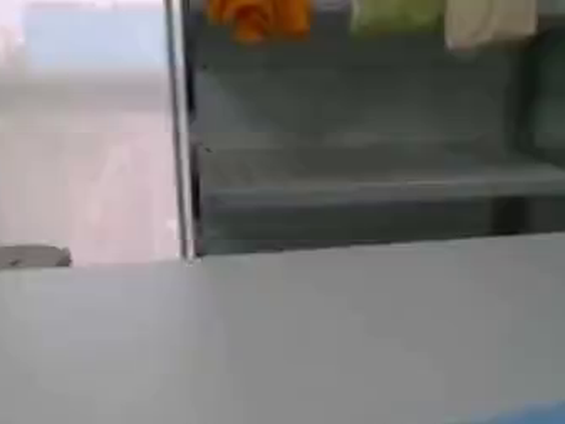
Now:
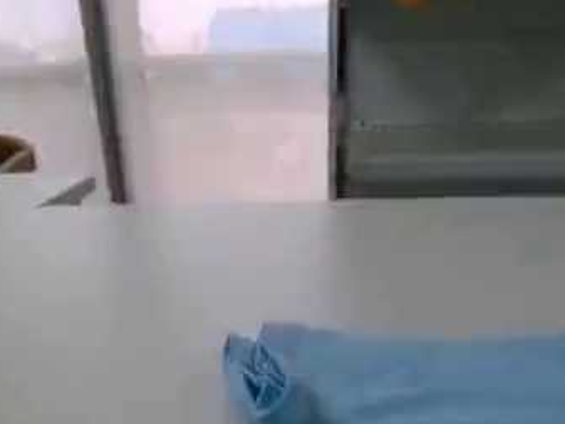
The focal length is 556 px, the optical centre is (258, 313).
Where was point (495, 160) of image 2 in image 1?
[335, 187]
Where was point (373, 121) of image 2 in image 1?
[218, 146]
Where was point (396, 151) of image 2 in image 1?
[244, 179]
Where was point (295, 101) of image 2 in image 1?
[136, 122]
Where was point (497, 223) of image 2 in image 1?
[360, 279]
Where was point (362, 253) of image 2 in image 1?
[248, 325]
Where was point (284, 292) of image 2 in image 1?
[182, 382]
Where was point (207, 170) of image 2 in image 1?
[46, 193]
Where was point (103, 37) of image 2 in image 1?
out of view
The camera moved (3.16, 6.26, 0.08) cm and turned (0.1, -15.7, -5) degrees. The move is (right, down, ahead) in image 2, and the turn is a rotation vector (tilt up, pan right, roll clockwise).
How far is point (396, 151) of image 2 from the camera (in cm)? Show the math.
Same point in image 1: (244, 179)
Lens distortion: small
Corrected for the turn = (244, 179) rotated by (-0.1, 15.7, 5) degrees = (411, 182)
Shift in y = 182 - 151 = 31 px
Pixels from centre = 182 - 313 = -131 px
Depth = (focal length · move down - pixels from centre · move ahead) / shift = (556 · 6.26 - (-131) · 0.08) / 31 = (3480.56 - (-10.48)) / 31 = 3491.04 / 31 = 112.6 cm
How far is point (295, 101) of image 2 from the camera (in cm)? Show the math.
Same point in image 1: (136, 122)
Lens distortion: small
Corrected for the turn = (136, 122) rotated by (-0.1, 15.7, 5) degrees = (307, 123)
Shift in y = 123 - 101 = 22 px
Pixels from centre = 123 - 313 = -190 px
Depth = (focal length · move down - pixels from centre · move ahead) / shift = (556 · 6.26 - (-190) · 0.08) / 22 = (3480.56 - (-15.2)) / 22 = 3495.76 / 22 = 158.9 cm
